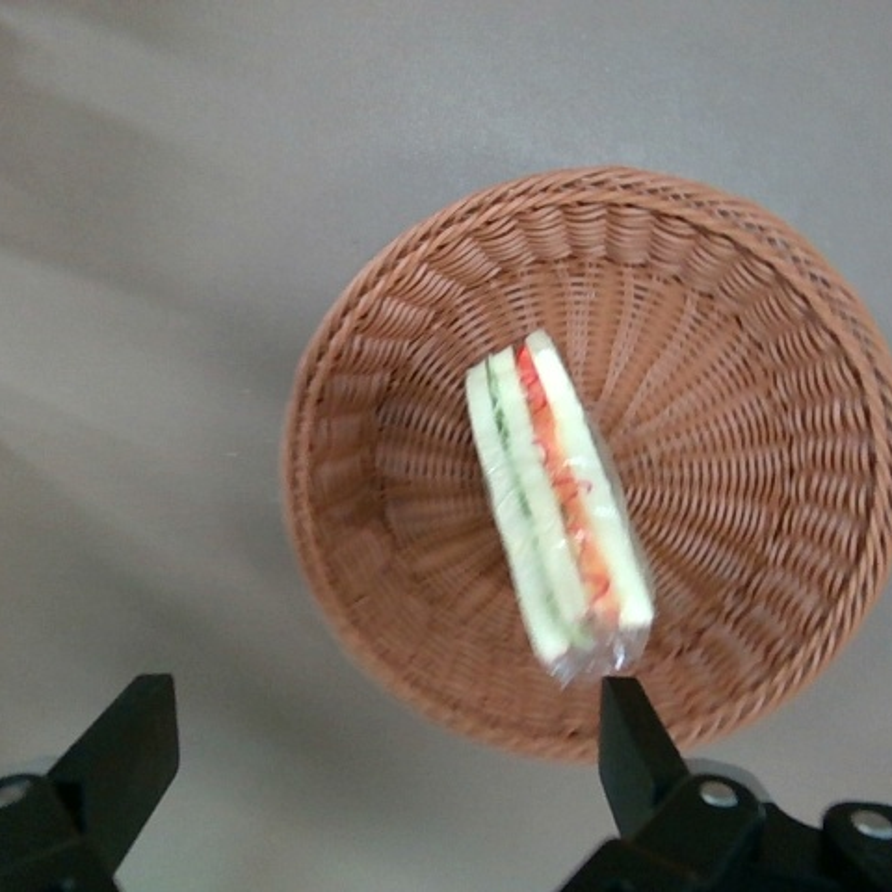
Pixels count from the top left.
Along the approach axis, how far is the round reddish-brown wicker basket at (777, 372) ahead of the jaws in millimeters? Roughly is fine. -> 206 mm
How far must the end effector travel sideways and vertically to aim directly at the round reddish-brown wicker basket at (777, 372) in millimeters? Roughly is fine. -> Right: 178 mm and up: 60 mm
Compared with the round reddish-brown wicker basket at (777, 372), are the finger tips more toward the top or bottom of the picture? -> Bottom
